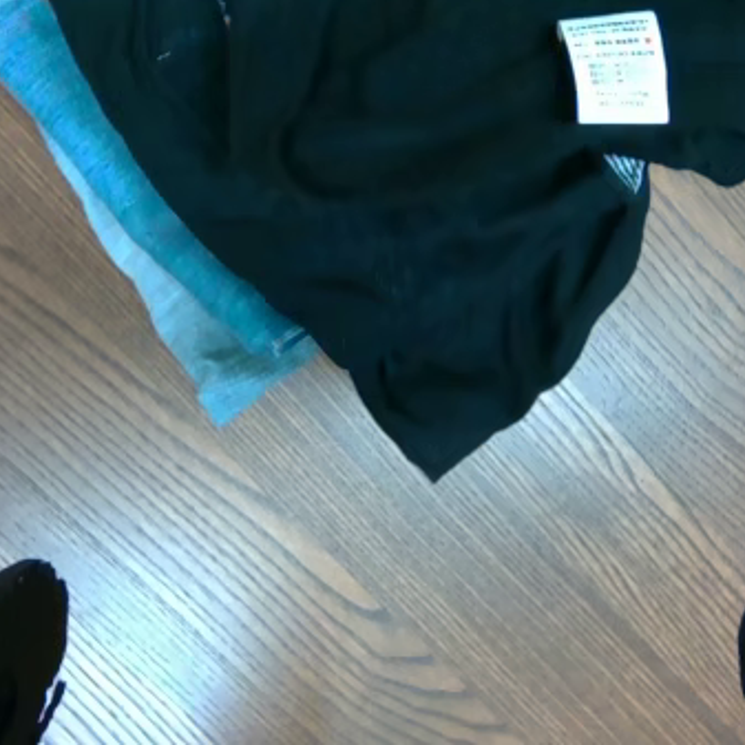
I'm wondering whether the small white tag at (615, 40) is less wide than 1 centimetre.
No.

i need the depth for the black fabric at (359, 144)
No need to be exact. Say it as you would aloud.
Twenty centimetres.

How far does the small white tag at (615, 40) lie from the point of view of this shot? No need to be exact. Say it as you would aloud.
Nineteen centimetres.

